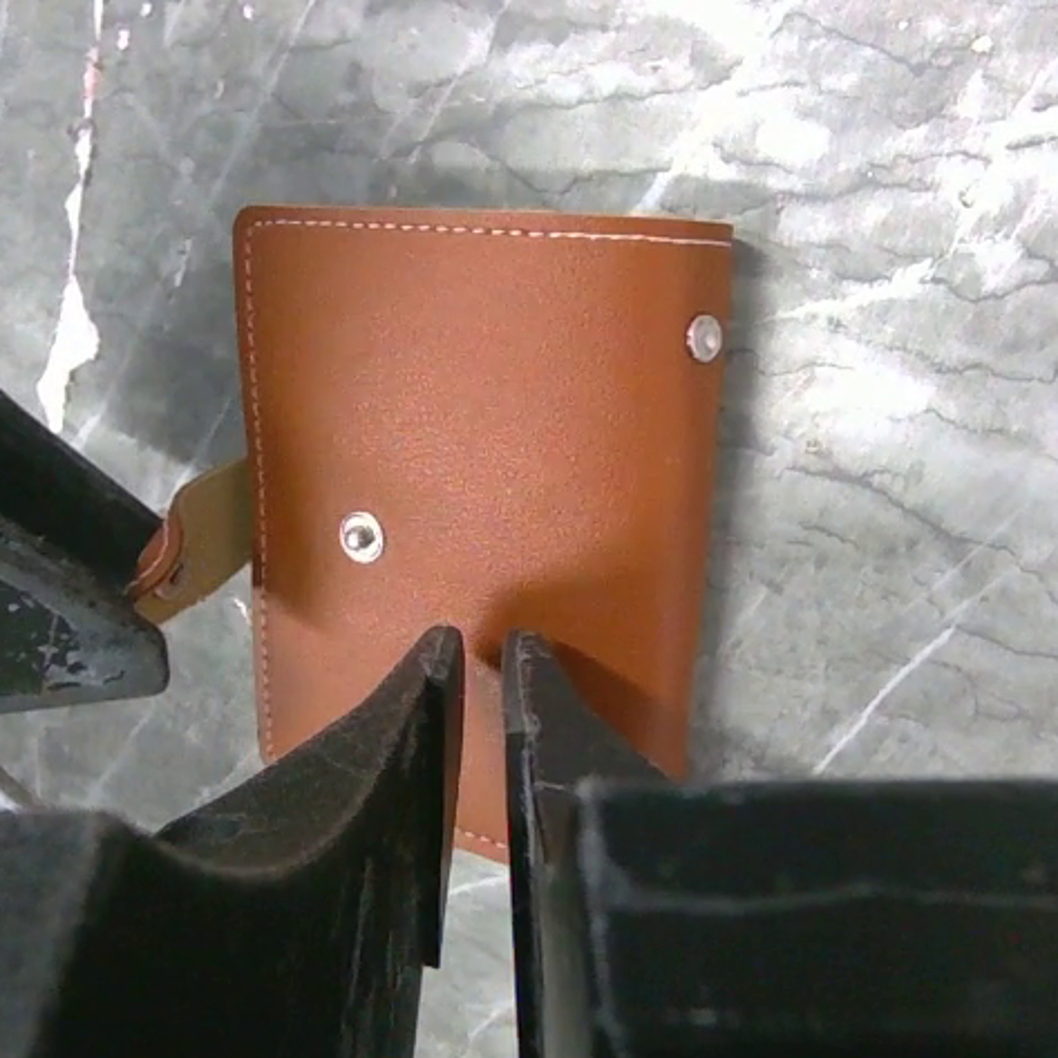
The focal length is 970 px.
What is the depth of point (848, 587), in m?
0.142
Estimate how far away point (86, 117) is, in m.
0.209
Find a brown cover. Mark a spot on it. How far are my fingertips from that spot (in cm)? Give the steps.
Where the fingertips would meet: at (483, 654), depth: about 14.9 cm
Brown cover: at (479, 397), depth: about 14.5 cm
Ahead = object depth - fingertip depth = 14.5 - 14.9 = -0.4 cm
Right of the fingertips: about 0.0 cm
Down from the fingertips: about -3.9 cm
Straight-line distance = sqrt(ahead^2 + right^2 + down^2) = sqrt((-0.4)^2 + 0.0^2 + (-3.9)^2) = 3.9 cm
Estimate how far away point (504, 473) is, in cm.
14.5
